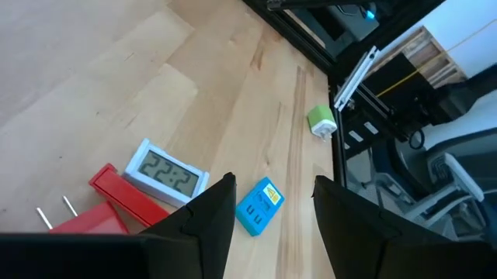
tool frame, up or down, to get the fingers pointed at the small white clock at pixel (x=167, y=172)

Down

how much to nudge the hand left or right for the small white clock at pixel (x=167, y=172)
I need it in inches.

Left: 3.1 inches

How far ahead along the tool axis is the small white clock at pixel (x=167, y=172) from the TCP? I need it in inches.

3.4 inches

